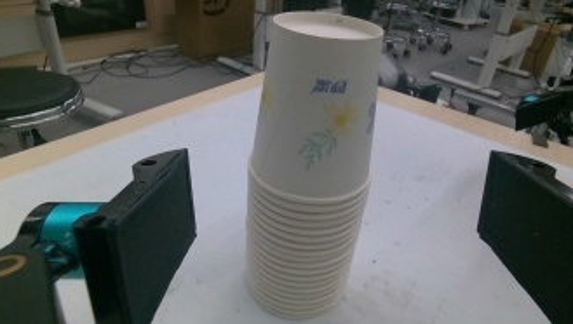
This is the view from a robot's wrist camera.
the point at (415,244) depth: 31 cm
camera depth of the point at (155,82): 223 cm
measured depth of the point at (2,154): 147 cm
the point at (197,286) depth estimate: 26 cm
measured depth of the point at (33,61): 215 cm
